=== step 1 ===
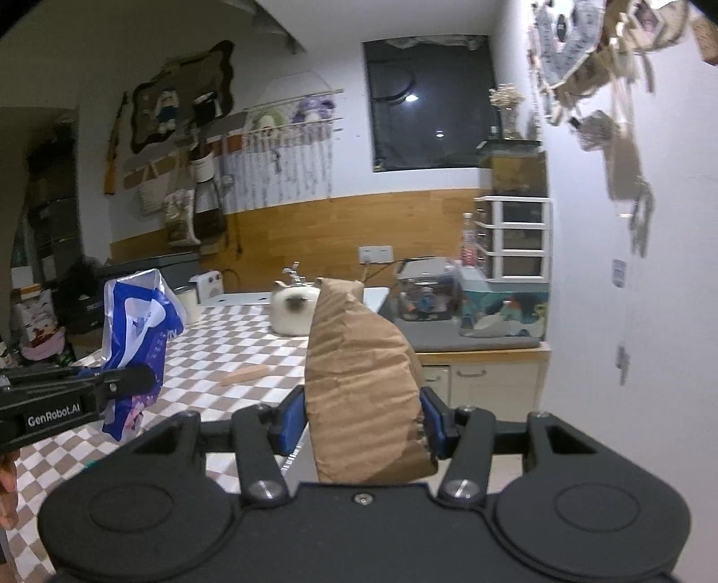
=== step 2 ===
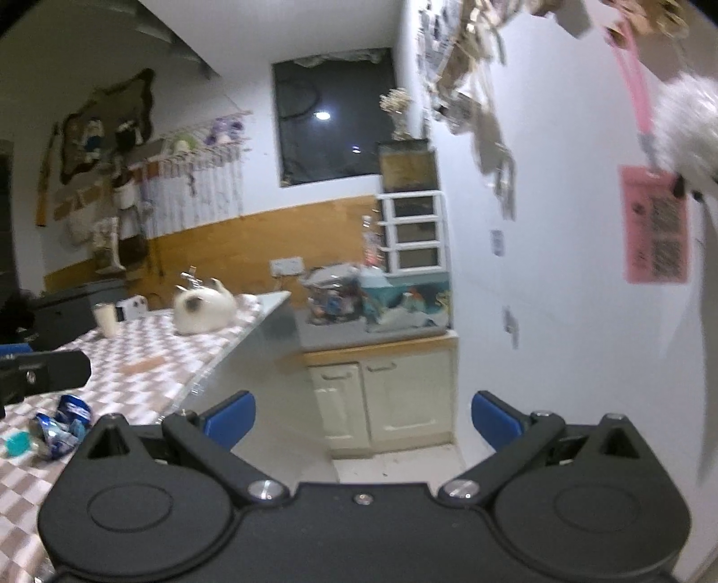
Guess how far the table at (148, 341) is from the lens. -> roughly 27.6 inches
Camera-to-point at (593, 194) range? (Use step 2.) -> roughly 12.9 inches
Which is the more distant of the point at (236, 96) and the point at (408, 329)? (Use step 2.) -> the point at (236, 96)
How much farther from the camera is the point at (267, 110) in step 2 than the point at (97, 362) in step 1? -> 34.7 inches
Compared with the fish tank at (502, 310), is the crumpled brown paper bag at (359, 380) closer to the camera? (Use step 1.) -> yes
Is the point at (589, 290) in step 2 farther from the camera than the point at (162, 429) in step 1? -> yes
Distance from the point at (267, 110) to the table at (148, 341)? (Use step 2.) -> roughly 56.0 inches
